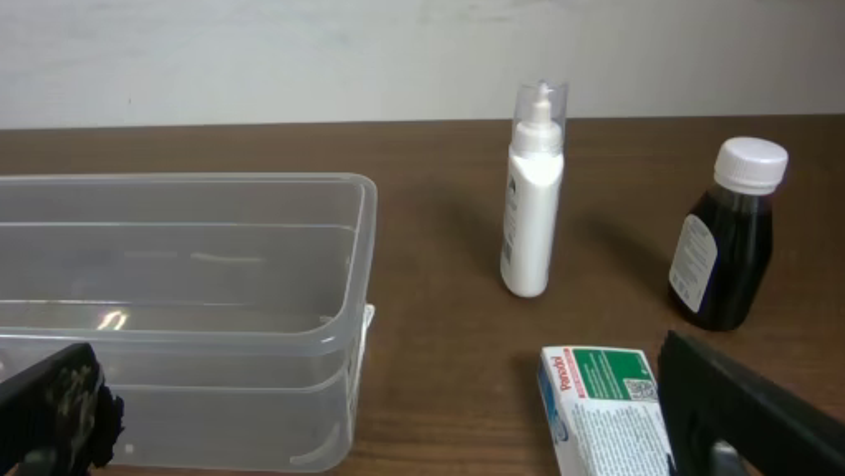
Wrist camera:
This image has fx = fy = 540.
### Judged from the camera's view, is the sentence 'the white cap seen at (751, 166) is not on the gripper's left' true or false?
true

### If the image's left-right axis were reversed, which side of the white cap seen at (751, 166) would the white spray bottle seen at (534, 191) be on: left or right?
right

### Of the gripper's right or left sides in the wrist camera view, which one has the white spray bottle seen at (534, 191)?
right

